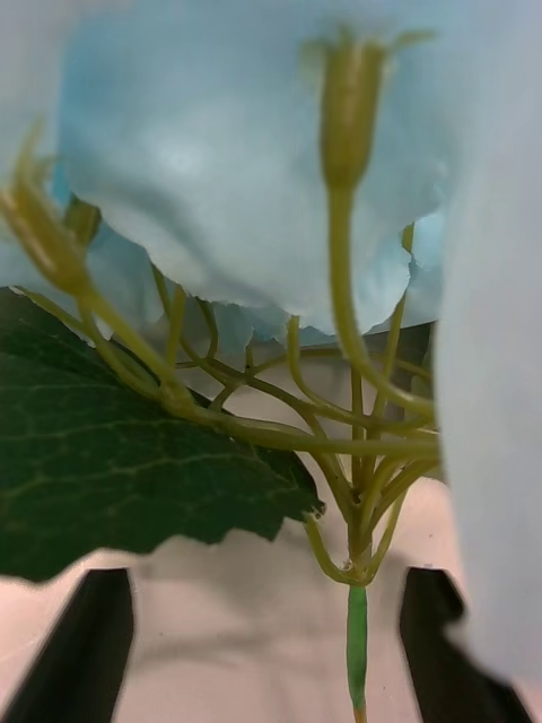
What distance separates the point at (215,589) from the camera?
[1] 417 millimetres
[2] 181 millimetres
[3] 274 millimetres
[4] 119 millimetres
4
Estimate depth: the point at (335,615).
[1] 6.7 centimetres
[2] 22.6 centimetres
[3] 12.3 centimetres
3
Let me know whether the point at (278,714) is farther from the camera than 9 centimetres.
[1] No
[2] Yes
2
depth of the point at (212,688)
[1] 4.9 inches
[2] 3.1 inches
1
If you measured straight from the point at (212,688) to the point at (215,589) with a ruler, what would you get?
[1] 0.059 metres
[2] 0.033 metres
2
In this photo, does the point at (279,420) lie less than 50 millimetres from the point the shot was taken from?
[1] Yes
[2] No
2
